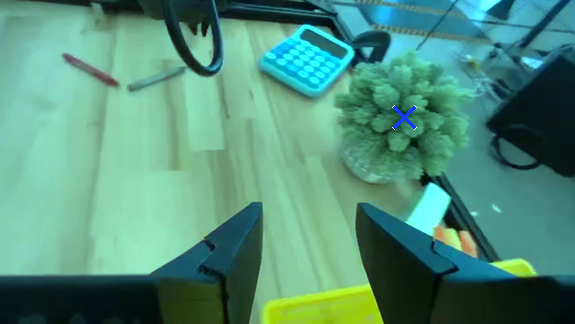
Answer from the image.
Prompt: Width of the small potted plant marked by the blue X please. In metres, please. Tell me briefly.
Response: Measured across, the small potted plant marked by the blue X comes to 0.12 meters.

